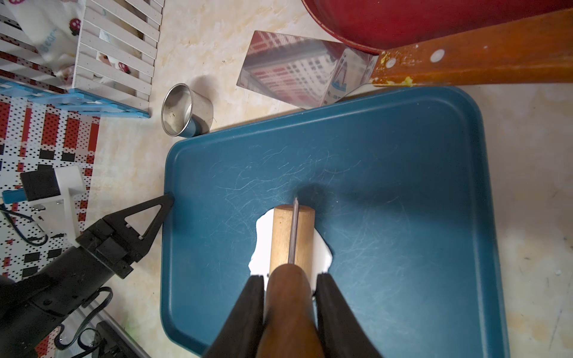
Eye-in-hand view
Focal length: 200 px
The distance separating the blue rectangular tray @ [403, 186] and the wooden roller @ [304, 237] is roughly 87 mm.
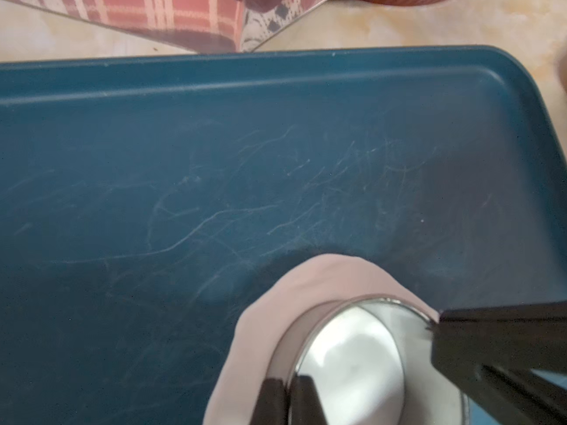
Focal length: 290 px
The distance separating pixel [430, 59] and the cup @ [351, 401] is roughly 182 mm.
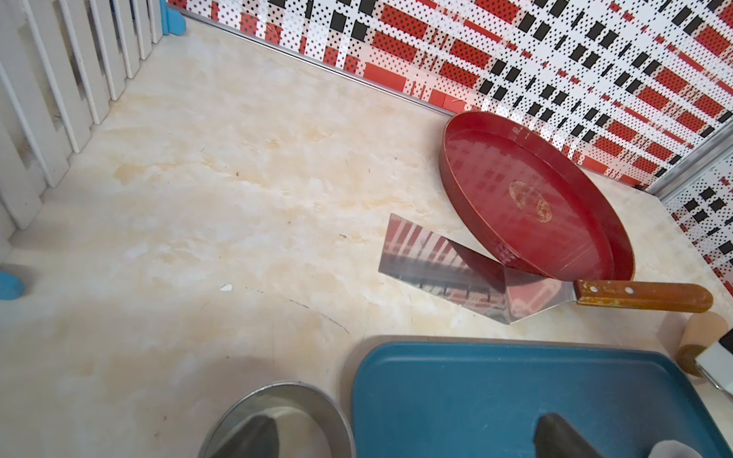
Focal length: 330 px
The distance separating the cleaver @ [447, 268] and pixel [337, 196] is roughly 120 mm.
